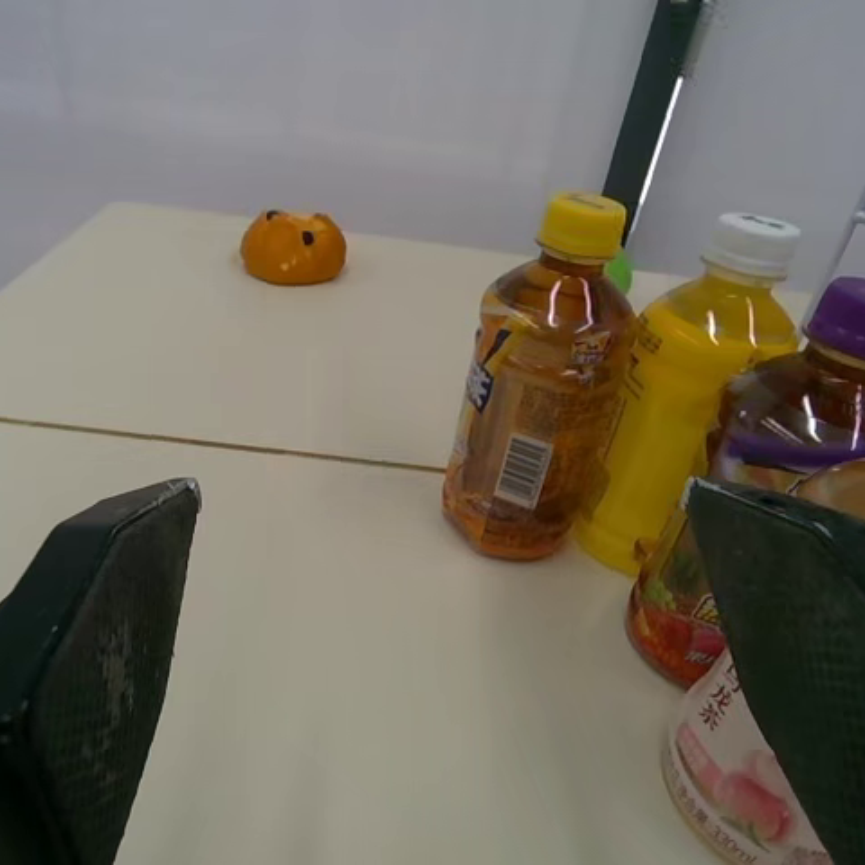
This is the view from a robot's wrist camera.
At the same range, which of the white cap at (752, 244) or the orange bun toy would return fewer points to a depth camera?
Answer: the white cap
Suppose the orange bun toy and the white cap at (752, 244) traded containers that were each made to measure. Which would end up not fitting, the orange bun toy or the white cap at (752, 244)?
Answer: the orange bun toy
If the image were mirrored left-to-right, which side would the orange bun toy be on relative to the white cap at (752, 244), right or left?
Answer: right
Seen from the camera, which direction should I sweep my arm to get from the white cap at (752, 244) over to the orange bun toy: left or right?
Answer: left
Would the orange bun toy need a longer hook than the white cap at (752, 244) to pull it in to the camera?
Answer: yes
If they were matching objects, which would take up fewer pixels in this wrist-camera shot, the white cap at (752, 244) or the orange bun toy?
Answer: the orange bun toy
